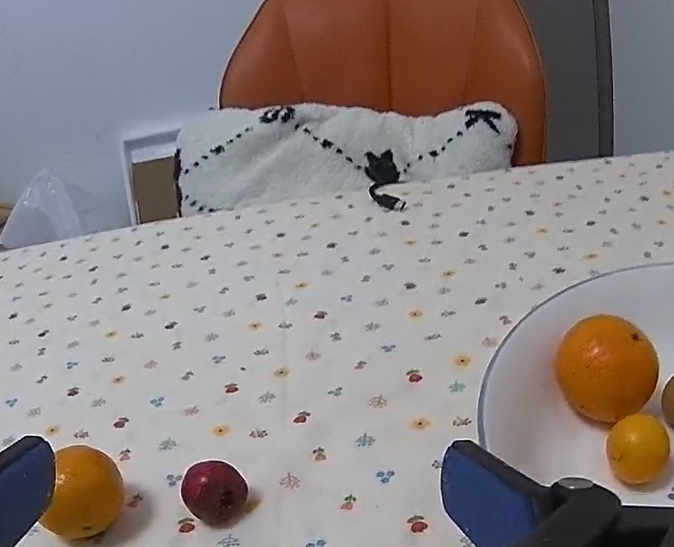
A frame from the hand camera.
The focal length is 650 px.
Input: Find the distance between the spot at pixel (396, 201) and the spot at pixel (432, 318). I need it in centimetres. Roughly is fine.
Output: Roughly 16 cm in a straight line.
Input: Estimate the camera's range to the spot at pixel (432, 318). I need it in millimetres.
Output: I'd estimate 342 mm.
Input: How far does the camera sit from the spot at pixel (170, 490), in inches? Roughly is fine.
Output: The camera is 10 in from the spot at pixel (170, 490).
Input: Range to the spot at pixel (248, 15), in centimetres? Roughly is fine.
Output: About 157 cm.
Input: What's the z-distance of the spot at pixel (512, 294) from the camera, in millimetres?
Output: Approximately 352 mm.
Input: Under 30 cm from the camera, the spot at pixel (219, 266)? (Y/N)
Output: N
